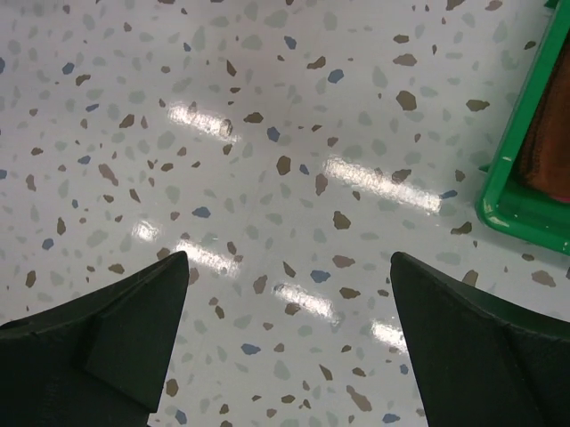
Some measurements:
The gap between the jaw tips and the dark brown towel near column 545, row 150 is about 24.2 cm.
